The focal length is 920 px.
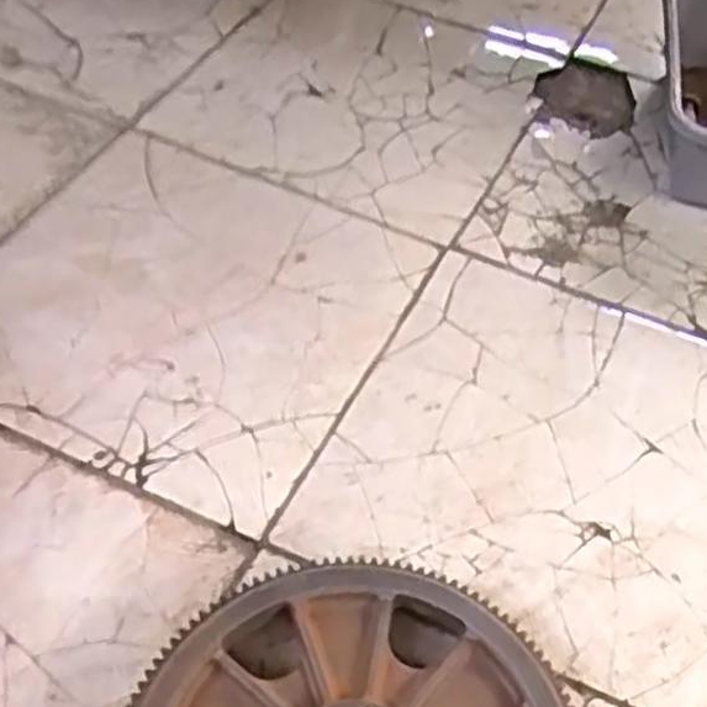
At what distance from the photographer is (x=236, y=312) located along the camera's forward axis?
0.93 m

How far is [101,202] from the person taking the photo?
101.7cm

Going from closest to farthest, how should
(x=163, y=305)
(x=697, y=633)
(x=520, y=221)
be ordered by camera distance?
(x=697, y=633) → (x=163, y=305) → (x=520, y=221)

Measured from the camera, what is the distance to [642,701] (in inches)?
26.95

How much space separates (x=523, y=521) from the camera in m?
0.79

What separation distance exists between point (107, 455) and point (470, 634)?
0.36 meters

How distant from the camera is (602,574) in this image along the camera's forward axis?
758 mm

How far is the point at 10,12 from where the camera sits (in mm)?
1178

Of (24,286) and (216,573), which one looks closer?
(216,573)

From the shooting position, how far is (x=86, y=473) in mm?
815

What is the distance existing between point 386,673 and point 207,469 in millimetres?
253

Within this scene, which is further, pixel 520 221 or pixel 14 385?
pixel 520 221

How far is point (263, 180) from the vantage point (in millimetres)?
1065

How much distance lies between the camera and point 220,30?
48.25 inches

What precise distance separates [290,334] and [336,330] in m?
0.04

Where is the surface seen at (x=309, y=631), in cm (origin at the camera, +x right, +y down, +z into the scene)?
(-3.3, 20.9, 68.3)

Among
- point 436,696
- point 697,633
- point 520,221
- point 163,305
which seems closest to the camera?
point 436,696

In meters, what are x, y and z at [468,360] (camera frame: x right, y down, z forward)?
(0.113, 0.008, 0.901)

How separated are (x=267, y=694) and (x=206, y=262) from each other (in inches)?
18.33

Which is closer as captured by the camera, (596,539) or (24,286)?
(596,539)

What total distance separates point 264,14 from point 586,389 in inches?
26.57

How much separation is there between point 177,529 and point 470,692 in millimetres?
285

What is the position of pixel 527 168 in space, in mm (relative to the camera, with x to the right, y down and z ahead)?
(205, -215, 1087)
